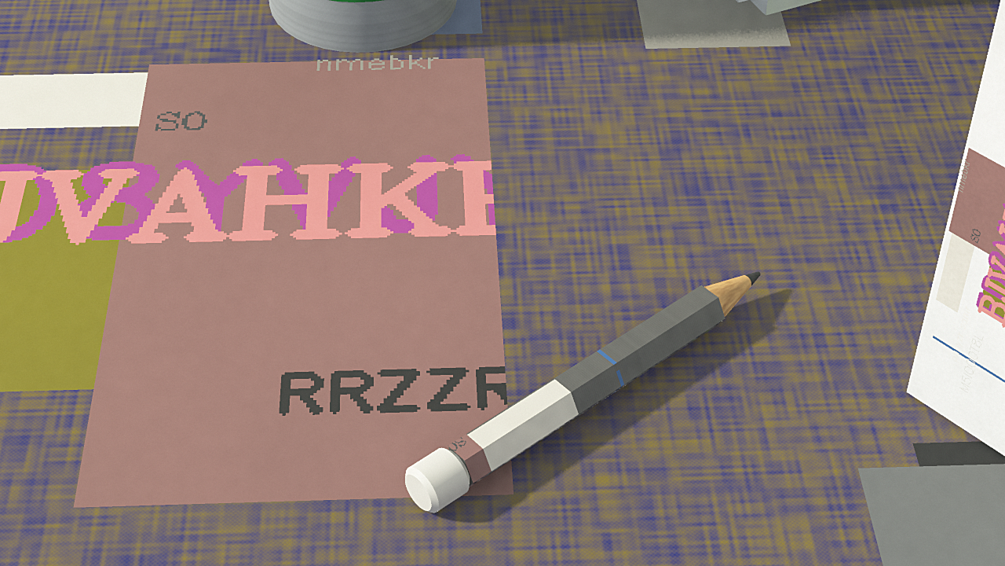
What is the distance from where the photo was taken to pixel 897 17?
0.456 m

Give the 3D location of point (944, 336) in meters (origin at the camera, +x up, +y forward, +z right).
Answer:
(-0.010, 0.340, 0.086)

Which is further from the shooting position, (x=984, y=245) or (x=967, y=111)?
(x=967, y=111)

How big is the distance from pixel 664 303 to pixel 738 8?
0.379 ft

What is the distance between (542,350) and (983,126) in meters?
0.104

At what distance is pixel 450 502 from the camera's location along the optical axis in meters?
0.330

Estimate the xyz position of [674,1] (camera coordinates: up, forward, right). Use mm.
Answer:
(74, 460, 45)

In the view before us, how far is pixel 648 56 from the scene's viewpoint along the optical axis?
17.38 inches

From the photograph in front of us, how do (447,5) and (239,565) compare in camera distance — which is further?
(447,5)

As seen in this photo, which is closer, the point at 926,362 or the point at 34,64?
the point at 926,362

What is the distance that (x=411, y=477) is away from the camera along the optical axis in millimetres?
328

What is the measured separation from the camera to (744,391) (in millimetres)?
356

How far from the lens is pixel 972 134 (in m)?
0.310

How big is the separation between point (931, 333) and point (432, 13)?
0.537 feet

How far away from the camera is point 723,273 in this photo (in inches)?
15.06

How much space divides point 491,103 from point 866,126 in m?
0.091

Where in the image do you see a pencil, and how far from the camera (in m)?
(570, 395), 0.343 m

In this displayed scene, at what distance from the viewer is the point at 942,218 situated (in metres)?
0.397
